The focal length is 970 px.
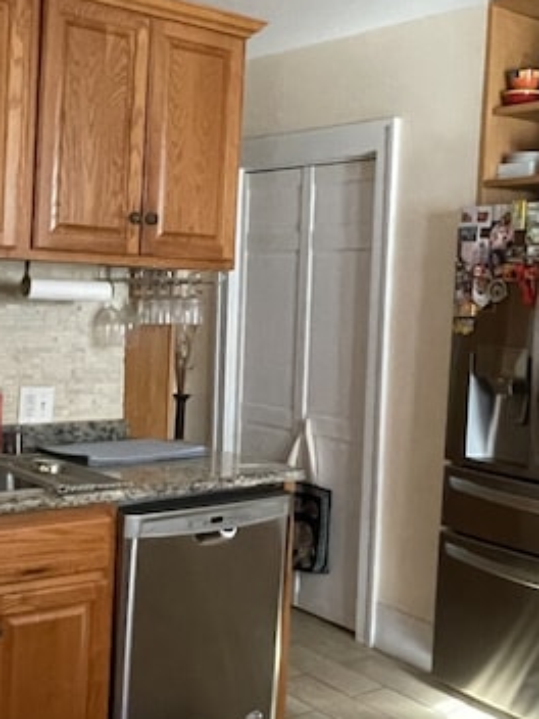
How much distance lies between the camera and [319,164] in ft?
14.0

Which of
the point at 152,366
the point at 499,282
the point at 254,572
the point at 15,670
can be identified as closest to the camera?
the point at 15,670

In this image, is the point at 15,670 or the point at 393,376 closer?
the point at 15,670

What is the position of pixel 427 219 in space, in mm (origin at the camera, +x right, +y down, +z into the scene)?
(604, -544, 3816)

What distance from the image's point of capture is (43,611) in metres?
2.38

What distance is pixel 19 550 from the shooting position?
7.60 feet

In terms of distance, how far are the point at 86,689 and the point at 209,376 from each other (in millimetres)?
2473

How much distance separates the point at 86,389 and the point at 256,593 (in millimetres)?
890

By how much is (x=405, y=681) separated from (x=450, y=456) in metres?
0.88

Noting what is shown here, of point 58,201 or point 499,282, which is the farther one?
point 499,282

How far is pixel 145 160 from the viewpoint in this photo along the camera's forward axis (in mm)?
2863

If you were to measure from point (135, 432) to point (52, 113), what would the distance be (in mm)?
1716

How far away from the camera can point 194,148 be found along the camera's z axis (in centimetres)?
298

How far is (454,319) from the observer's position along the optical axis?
3.53 metres

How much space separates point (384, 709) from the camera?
3.42 metres

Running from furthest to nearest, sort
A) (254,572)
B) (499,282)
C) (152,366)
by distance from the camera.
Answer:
(152,366) → (499,282) → (254,572)

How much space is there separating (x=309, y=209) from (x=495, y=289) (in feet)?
3.96

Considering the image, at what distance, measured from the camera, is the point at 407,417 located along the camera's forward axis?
3.88 metres

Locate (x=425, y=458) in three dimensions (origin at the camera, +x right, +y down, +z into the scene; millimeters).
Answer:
(594, 381, 3823)

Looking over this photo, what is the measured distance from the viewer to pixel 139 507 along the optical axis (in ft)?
8.31

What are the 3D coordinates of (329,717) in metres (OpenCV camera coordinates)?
(0.20, 1.21, 3.33)

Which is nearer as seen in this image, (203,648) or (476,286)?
(203,648)

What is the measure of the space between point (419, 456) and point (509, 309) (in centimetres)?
79
